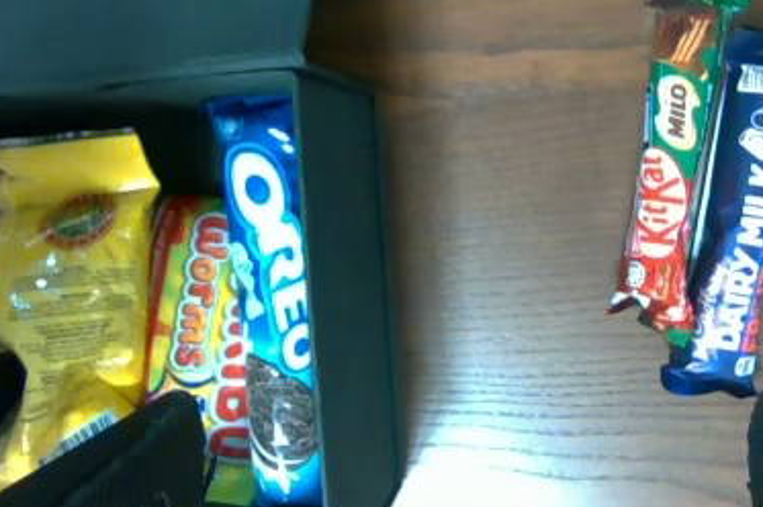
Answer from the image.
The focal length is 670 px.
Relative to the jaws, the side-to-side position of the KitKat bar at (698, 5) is 9 cm right.
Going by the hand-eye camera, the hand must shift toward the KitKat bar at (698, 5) up.
